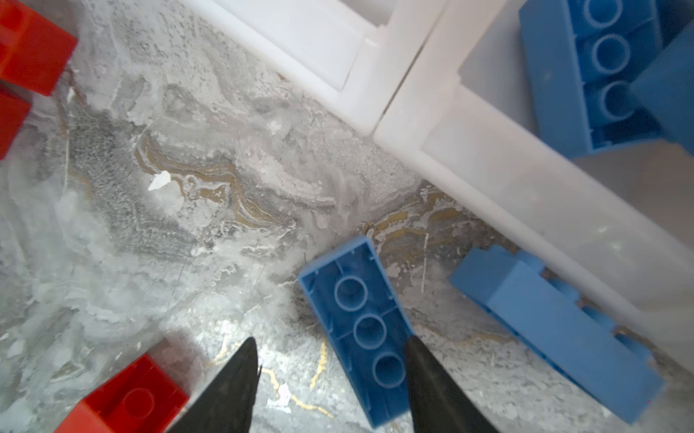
To center the red lego at x=47, y=55 on the gripper's axis, what sideways and vertical motion is required? Answer: You'd go 5.2 in left and 3.9 in up.
Figure out whether the blue lego at x=601, y=359 lies left or right of the hand. Answer: I'd say right.
How far in the gripper's pointing direction does the red lego at x=47, y=55 lie beyond the fingertips? Answer: About 2.9 in, forward only.
